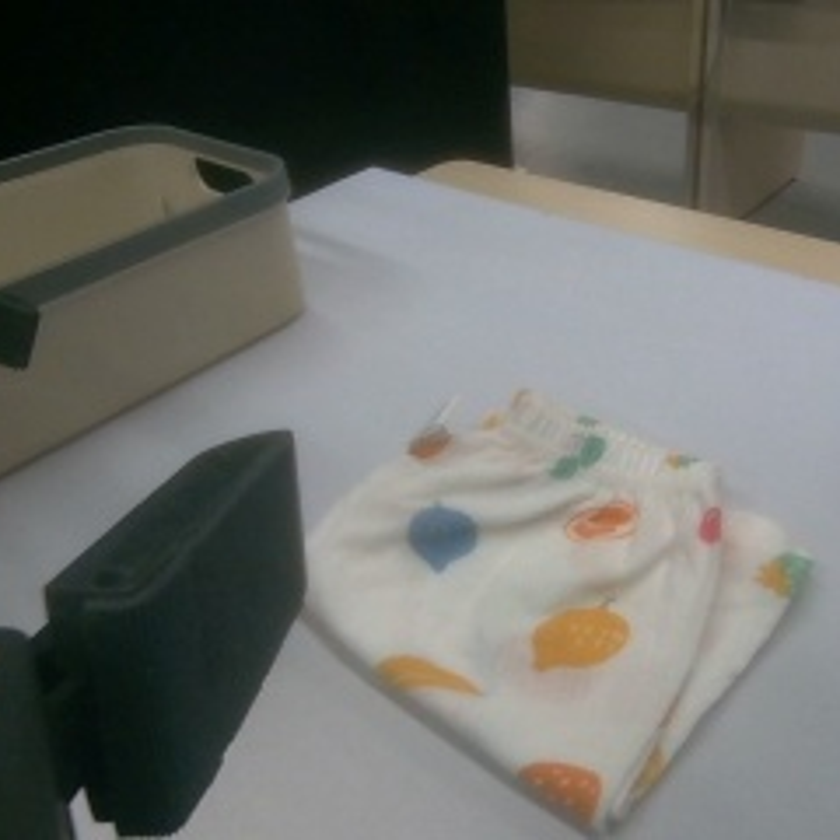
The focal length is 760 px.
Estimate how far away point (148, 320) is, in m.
0.390
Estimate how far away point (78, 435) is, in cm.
38.7
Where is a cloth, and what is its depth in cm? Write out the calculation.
Pixel: (547, 589)
Edges: (397, 459), (711, 705)
Size in pixels = √((711 - 397)² + (705 - 459)²) = 399 px
Actual size ≈ 15.3 cm
Depth = focal length · actual size / size in pixels = 760 · 15.3 / 399 = 29.1 cm
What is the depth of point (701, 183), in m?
1.834
